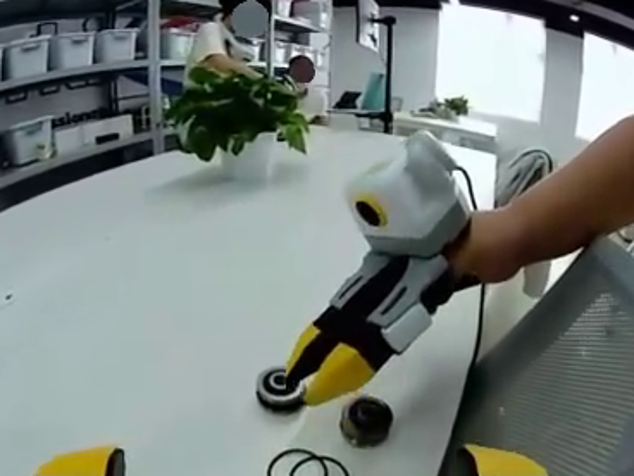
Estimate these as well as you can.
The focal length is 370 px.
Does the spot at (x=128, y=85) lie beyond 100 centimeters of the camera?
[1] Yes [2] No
[1]
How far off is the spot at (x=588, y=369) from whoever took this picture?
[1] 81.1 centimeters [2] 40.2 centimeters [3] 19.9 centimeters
[3]
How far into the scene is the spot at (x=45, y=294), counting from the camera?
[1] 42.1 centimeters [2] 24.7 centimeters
[1]
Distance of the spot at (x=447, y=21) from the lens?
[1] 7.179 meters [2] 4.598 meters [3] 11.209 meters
[2]
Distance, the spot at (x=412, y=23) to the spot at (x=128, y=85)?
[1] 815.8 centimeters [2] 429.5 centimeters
[2]
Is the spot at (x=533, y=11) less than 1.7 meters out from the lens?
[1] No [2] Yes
[1]
